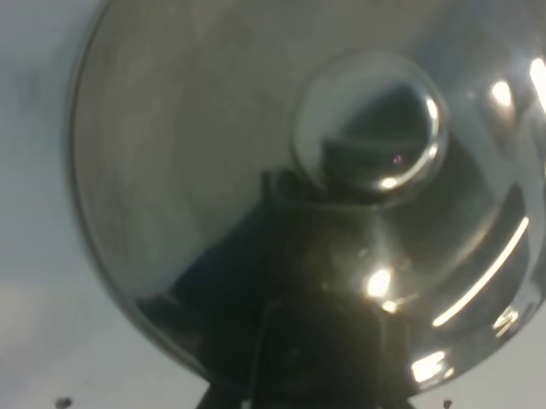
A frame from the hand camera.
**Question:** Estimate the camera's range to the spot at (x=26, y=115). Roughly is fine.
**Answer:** 21 centimetres.

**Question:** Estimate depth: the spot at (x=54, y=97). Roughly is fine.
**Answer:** 21 centimetres.

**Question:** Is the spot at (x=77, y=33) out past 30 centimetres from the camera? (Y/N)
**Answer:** N.

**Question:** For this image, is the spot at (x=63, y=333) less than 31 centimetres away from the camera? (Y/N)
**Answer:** Y.

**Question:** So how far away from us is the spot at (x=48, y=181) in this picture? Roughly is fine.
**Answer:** 21 centimetres.

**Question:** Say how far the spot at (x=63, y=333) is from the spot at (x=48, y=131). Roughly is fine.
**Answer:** 6 centimetres.

